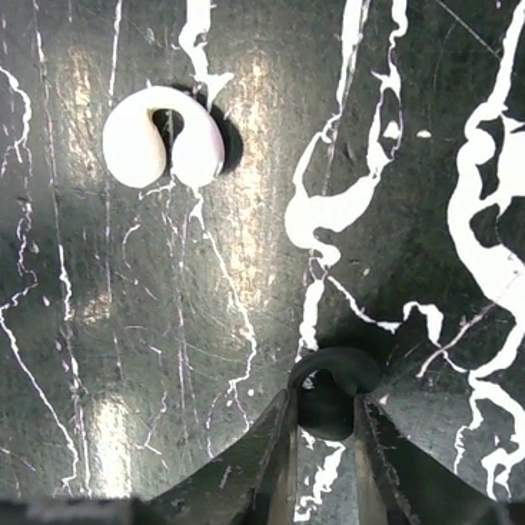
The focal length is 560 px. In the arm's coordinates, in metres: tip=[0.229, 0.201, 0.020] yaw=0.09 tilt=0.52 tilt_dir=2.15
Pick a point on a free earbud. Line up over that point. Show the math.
Free earbud: pixel (133, 146)
Where the gripper would land: (325, 405)
Gap right in the picture ≈ -0.044 m
Gap up in the picture ≈ 0.065 m
Picture right, in the arm's axes = (cos(yaw), sin(yaw)) = (cos(0.09), sin(0.09)) = (0.996, 0.090)
Picture up, in the arm's axes = (-sin(yaw), cos(yaw)) = (-0.090, 0.996)
Move = gap right × picture right + gap up × picture up = -0.044 × (0.996, 0.090) + 0.065 × (-0.090, 0.996) = (-0.050, 0.061) m
Goal = tip + move = (0.229, 0.201) + (-0.050, 0.061) = (0.179, 0.262) m
Length of the move = √((-0.050)² + 0.061²) = 0.079 m
Already lined up (within 0.02 m)? 0.079 ≥ 0.02, so no
